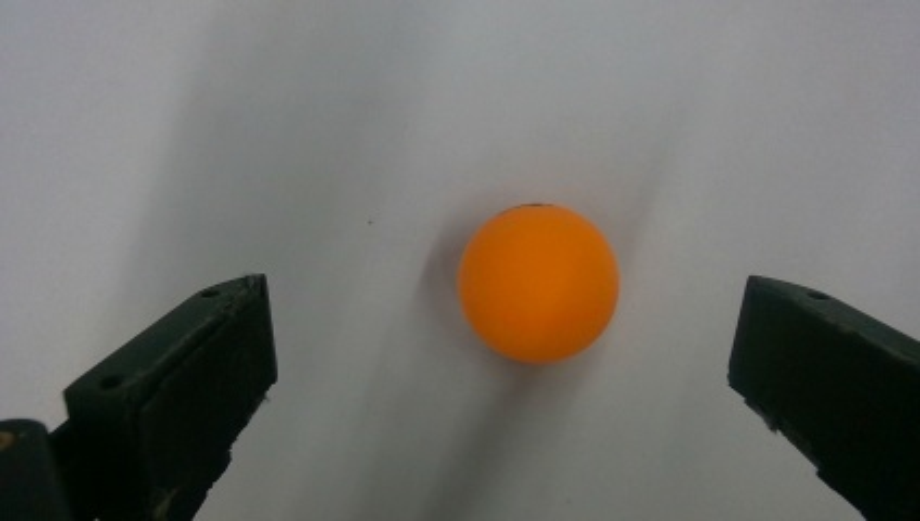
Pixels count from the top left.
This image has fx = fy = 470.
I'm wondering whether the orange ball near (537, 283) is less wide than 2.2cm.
no

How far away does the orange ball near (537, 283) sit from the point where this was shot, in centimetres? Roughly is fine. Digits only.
11

